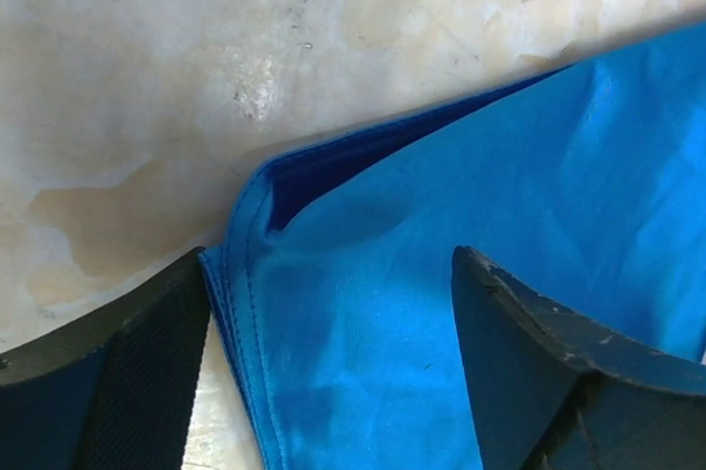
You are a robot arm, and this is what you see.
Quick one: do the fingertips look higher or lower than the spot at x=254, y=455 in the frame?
In the frame, the fingertips appear higher than the spot at x=254, y=455.
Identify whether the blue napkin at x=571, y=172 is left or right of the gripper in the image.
Pretty sure it's right.
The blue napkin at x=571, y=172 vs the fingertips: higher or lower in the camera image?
The blue napkin at x=571, y=172 is higher in the camera image.
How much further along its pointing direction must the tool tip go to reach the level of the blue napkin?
0.063 m ahead.
